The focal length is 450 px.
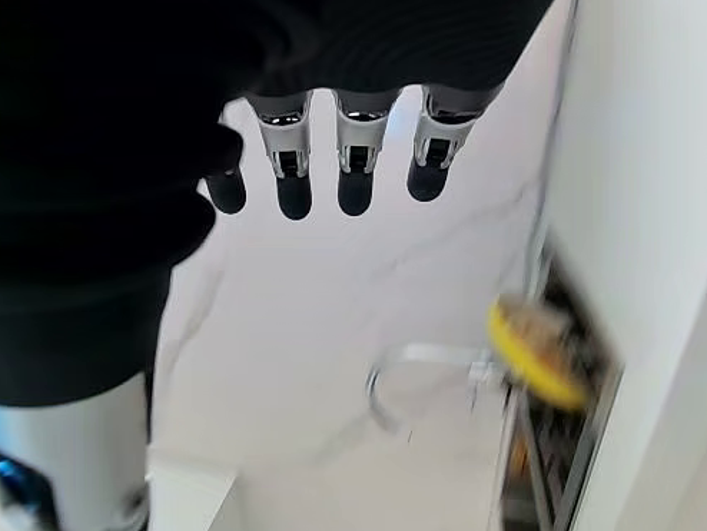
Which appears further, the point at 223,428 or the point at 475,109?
the point at 223,428

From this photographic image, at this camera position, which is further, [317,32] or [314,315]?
[314,315]

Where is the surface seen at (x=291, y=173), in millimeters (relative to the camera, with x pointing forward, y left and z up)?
(182, 26, 37)

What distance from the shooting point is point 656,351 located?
350 mm

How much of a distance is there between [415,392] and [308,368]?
0.24 metres

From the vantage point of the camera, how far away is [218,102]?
61mm

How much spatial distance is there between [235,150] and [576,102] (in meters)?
0.69

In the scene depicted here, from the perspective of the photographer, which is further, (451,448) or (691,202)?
(451,448)

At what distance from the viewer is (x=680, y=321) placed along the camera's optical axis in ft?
1.04

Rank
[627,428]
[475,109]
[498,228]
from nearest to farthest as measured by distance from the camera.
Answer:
[475,109]
[627,428]
[498,228]

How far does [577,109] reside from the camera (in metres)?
0.64

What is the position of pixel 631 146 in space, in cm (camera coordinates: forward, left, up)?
(44.3, -25.7, 11.0)

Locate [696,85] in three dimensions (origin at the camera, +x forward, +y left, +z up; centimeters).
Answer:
(32.8, -23.3, 12.3)

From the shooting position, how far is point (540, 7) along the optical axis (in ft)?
0.26

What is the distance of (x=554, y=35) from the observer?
67.1 cm

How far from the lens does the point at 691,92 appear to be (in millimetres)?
334

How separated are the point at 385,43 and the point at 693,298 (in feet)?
1.03

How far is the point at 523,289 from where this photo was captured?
0.86 meters

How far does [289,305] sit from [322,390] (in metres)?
0.23

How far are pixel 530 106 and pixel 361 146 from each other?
65.2 centimetres

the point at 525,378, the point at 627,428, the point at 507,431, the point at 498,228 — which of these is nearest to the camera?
the point at 627,428

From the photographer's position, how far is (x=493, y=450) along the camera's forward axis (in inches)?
41.52
